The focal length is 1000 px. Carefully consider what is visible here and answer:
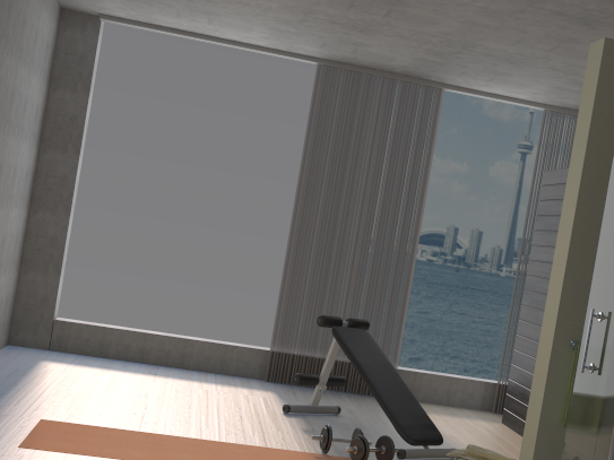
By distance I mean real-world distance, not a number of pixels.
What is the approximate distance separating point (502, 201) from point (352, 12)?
32128 mm

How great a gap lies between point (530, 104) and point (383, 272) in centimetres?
196

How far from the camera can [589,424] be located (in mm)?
4408

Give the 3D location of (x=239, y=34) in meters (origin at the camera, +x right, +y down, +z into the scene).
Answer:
(-0.53, -1.55, 8.10)

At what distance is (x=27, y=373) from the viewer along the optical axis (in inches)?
284

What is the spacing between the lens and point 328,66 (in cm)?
855

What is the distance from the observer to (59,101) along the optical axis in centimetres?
842

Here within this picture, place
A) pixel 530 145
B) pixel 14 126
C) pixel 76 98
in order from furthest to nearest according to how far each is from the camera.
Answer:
pixel 530 145
pixel 76 98
pixel 14 126

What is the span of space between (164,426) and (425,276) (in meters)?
33.3

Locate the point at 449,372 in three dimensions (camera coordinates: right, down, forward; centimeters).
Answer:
(550, 551, 3828)

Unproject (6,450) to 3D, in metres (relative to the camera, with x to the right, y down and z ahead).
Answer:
(-1.46, 1.08, 5.01)

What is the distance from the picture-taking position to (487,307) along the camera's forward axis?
37.9 metres

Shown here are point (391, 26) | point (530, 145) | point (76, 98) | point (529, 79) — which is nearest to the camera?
point (391, 26)

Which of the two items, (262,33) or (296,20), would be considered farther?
(262,33)

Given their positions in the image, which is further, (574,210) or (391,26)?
(391,26)

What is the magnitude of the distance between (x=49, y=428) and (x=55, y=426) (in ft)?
0.26

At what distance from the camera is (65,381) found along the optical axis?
23.4ft

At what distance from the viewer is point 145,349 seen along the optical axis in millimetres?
8500

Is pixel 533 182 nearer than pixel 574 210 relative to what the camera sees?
No

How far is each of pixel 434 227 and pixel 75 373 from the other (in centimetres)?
3217

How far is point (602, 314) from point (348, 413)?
11.3 feet

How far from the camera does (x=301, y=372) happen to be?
8.55m

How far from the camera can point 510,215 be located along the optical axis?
3777 cm
